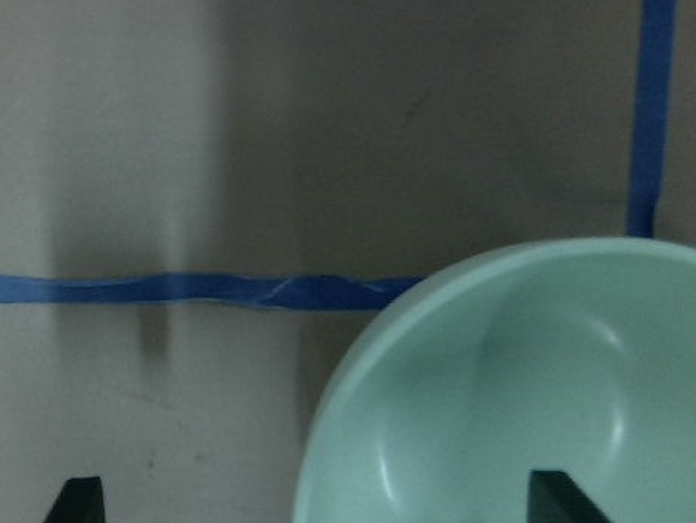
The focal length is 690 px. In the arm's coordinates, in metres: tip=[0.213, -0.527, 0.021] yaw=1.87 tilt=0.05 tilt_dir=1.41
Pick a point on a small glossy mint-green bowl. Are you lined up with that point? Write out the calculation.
Small glossy mint-green bowl: pixel (574, 356)
Going straight down, the gripper lands at: (295, 419)
Gap right in the image ≈ 0.076 m
Gap up in the image ≈ 0.019 m
Image right, in the arm's axes = (cos(yaw), sin(yaw)) = (cos(1.87), sin(1.87)) = (-0.295, 0.956)
Image up, in the arm's axes = (-sin(yaw), cos(yaw)) = (-0.956, -0.295)
Move = gap right · image right + gap up · image up = 0.076 · (-0.295, 0.956) + 0.019 · (-0.956, -0.295) = (-0.041, 0.067) m
Target = tip + move = (0.213, -0.527) + (-0.041, 0.067) = (0.172, -0.460) m
Length of the move = √((-0.041)² + 0.067²) = 0.079 m
Lined up (within 0.02 m)? 0.079 ≥ 0.02, so no
